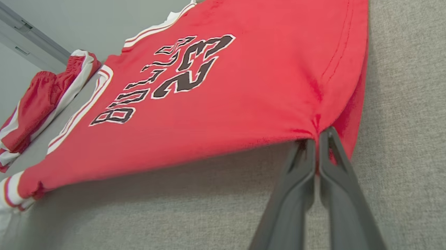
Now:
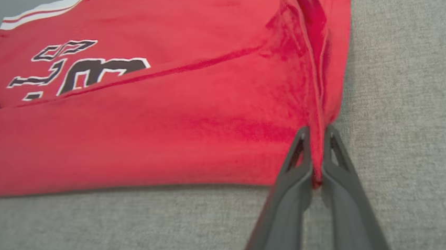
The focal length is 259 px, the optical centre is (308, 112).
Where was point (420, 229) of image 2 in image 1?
[419, 80]
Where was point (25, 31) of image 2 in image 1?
[141, 44]
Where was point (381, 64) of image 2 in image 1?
[392, 3]
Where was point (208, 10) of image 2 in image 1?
[270, 2]
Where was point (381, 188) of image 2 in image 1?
[394, 66]
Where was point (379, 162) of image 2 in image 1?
[392, 54]
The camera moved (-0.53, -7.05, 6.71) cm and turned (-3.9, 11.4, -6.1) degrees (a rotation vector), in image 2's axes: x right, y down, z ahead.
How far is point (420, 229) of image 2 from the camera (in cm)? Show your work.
Same point in image 1: (419, 80)
Lens distortion: small
With the camera's turn undone = (419, 80) rotated by (3.9, -11.4, 6.1) degrees = (366, 73)
Disparity in y = 73 − 229 = -156 px
Pixels from centre = 73 − 112 = -39 px
Depth = (focal length × move down − pixels from centre × move ahead) ÷ disparity = (259 × (-7.05) − (-39) × 6.71) ÷ (-156) = (-1825.95 − (-261.69)) ÷ (-156) = -1564.26 ÷ (-156) = 10.0 cm
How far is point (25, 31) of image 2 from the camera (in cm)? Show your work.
Same point in image 1: (141, 44)
Lens distortion: too large to triangulate
Estimated depth ≈ 26.7 cm
